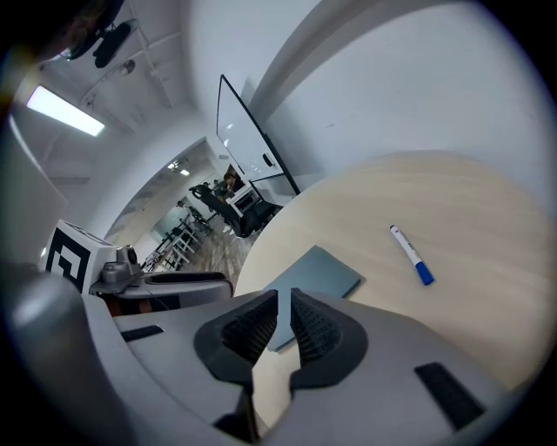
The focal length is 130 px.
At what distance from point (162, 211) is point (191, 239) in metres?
1.596

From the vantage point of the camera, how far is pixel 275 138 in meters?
1.291

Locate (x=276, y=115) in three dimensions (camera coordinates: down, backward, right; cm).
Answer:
(-101.5, -101.7, -5.1)

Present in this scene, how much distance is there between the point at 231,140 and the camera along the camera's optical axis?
139.4cm

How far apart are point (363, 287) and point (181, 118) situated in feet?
12.281

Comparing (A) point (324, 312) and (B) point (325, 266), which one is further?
(B) point (325, 266)

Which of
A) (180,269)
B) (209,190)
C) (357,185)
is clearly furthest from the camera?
(180,269)

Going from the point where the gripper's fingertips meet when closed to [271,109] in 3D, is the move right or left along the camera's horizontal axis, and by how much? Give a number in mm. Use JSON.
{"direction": "left", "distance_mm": 93}

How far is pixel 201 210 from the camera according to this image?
4.711m

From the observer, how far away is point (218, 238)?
150.13 inches

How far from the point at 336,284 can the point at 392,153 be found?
726 millimetres

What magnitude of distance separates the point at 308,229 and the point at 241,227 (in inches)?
50.40

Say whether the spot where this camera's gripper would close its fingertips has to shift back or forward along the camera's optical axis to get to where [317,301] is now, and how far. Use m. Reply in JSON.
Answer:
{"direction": "back", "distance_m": 0.021}

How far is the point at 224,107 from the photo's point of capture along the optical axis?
94.0cm

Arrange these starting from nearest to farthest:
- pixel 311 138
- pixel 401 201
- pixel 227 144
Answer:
pixel 401 201 < pixel 311 138 < pixel 227 144

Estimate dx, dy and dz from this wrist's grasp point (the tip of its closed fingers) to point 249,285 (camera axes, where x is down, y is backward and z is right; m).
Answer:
(0.141, -0.287, -0.097)

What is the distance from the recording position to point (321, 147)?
0.937 meters

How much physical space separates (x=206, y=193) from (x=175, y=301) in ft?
5.091

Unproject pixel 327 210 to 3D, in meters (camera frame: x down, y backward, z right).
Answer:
(-0.053, -0.470, 0.169)

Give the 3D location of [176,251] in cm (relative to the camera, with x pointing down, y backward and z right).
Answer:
(84.1, -346.3, -333.0)

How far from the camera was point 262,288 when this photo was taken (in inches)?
13.73

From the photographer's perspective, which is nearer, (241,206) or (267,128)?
(267,128)

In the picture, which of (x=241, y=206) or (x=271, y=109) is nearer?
(x=271, y=109)

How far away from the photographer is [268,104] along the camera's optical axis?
3.184ft

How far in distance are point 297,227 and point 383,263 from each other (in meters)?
0.319

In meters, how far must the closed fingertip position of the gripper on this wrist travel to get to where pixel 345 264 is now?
0.223

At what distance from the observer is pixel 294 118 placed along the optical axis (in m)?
0.900
